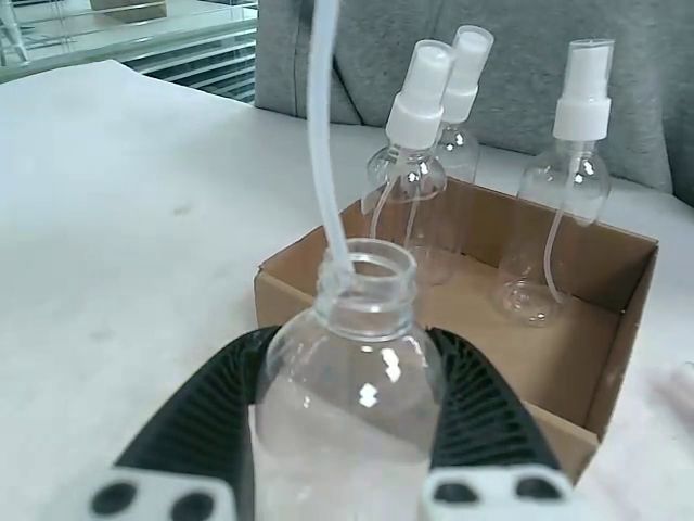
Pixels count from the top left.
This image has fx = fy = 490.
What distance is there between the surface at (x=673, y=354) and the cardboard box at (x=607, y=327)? 1.5 inches
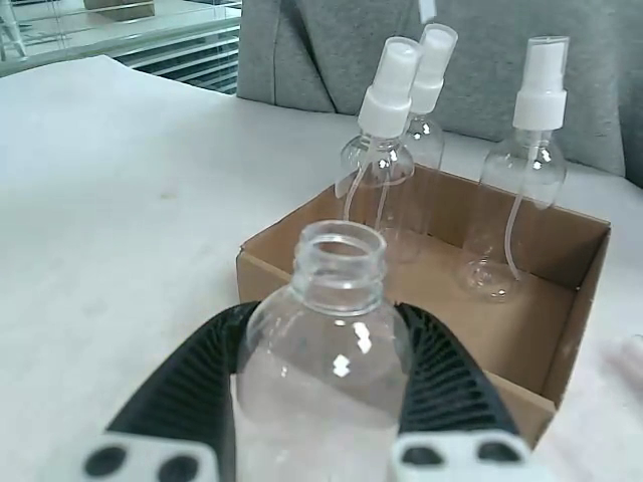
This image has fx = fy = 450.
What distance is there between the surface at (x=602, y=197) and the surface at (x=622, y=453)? 10.6 inches
